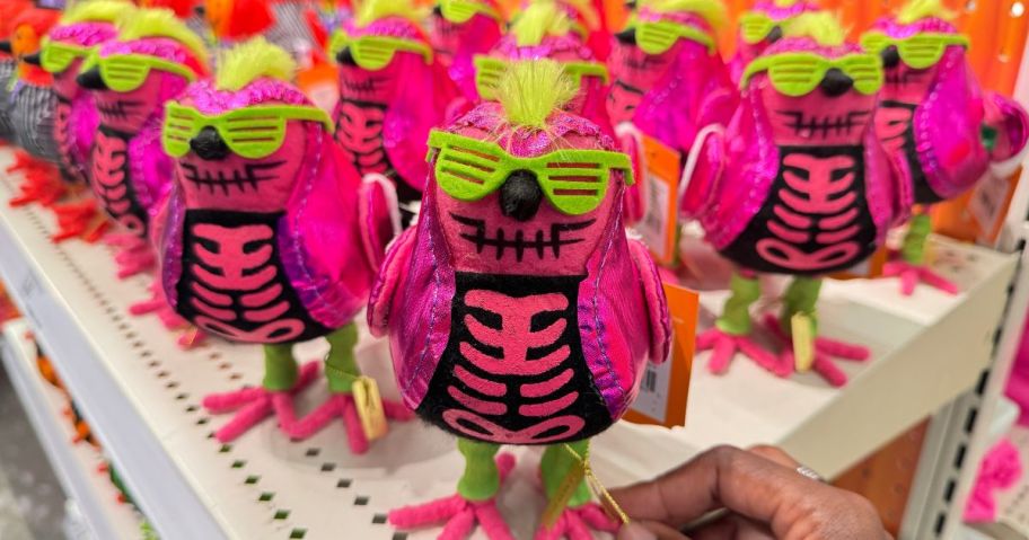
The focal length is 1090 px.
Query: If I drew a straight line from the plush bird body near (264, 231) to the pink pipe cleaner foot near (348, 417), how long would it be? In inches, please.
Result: 4.1
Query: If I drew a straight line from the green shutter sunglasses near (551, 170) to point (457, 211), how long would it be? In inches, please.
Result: 1.3
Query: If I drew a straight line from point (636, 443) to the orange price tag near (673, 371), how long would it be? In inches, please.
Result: 2.9
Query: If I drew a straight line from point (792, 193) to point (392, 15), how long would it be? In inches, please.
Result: 8.9
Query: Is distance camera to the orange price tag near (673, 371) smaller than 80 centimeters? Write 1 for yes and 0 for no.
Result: 1
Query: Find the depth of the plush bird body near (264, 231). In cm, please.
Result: 40.7
